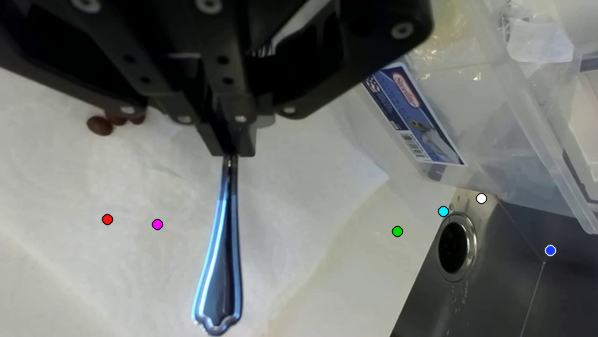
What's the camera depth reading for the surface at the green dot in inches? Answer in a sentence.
I'd estimate 10.8 in.
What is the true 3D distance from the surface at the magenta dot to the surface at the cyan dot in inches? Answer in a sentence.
I'd say 9.4 in.
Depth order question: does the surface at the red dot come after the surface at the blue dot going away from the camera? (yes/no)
No
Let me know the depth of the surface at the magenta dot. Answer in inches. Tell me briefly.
Approximately 7.0 in.
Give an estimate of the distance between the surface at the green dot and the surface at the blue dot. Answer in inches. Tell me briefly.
roughly 25.3 in
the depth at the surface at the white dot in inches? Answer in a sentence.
It's roughly 24.8 in from the lens.
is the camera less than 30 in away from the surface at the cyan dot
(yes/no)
Yes
